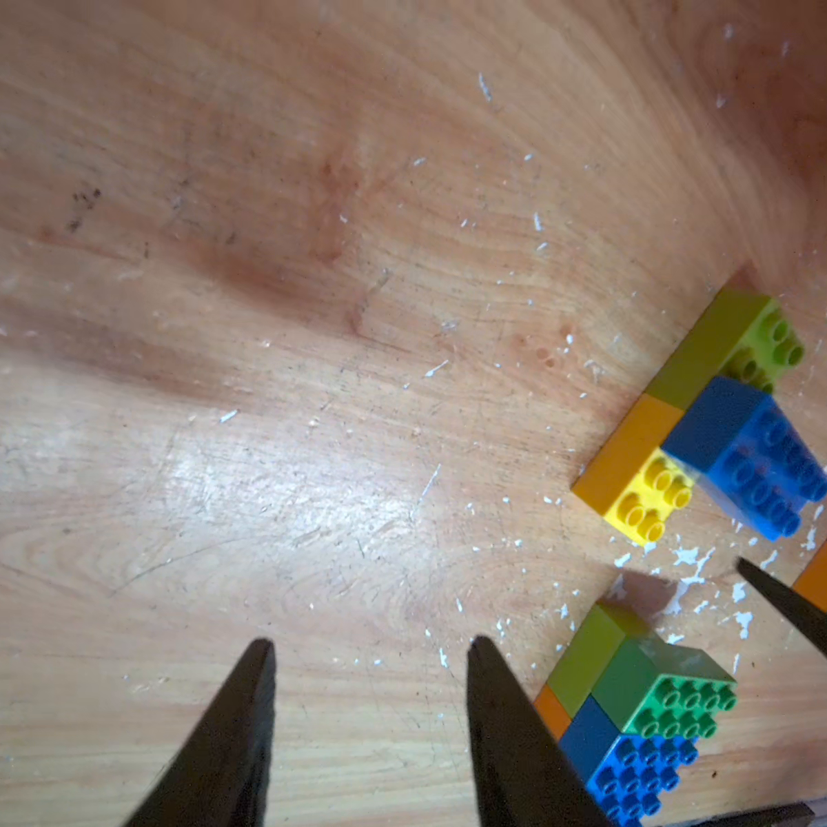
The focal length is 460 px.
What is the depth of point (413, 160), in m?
0.13
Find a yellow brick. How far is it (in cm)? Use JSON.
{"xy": [632, 486], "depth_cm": 17.6}
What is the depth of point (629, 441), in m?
0.18
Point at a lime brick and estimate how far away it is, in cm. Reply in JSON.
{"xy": [742, 342], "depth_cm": 16.9}
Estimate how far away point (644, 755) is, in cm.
20.7
